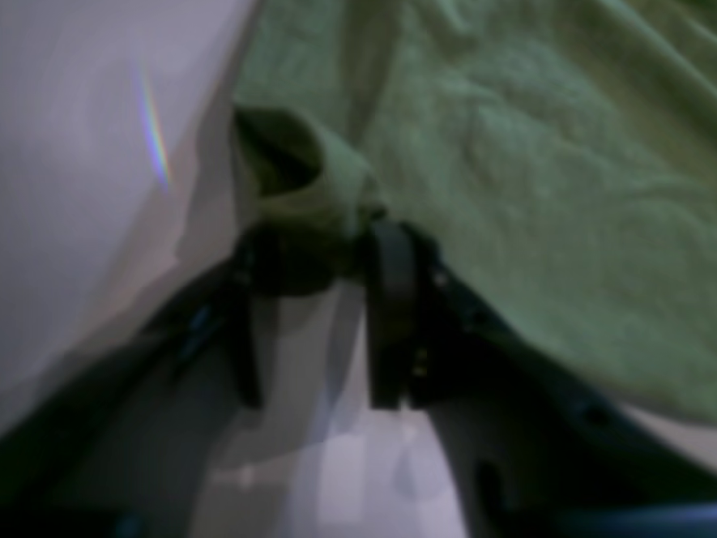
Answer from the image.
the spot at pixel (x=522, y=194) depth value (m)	0.145
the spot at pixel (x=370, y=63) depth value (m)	0.132
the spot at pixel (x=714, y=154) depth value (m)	0.180
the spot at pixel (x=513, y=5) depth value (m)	0.154
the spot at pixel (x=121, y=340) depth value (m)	0.100
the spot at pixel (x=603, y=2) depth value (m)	0.165
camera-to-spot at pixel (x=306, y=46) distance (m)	0.126
